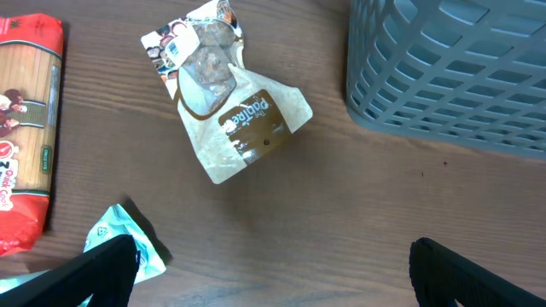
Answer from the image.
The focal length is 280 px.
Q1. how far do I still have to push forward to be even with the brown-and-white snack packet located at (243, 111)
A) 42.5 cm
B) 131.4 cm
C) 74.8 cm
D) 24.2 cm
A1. D) 24.2 cm

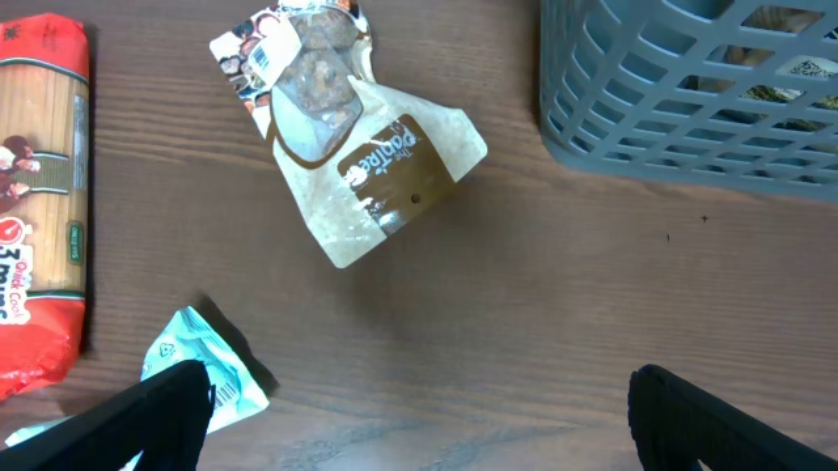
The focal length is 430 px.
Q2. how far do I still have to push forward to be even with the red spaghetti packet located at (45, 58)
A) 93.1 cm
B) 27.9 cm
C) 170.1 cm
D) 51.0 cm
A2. B) 27.9 cm

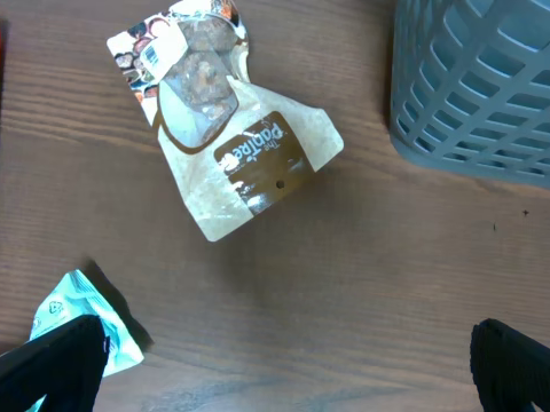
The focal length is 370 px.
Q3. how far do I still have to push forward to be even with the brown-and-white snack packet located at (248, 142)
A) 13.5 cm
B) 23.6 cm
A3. B) 23.6 cm

